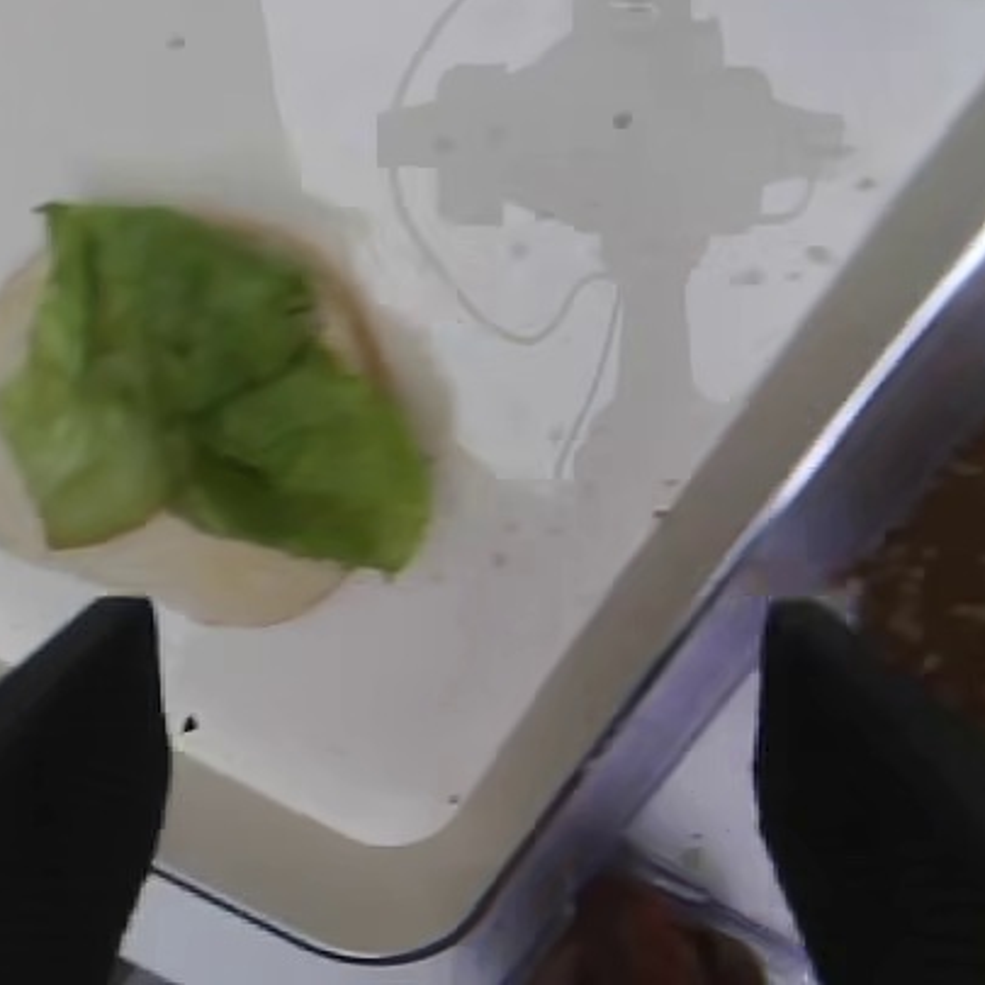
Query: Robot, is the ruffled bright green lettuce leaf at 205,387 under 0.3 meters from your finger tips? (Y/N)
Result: Y
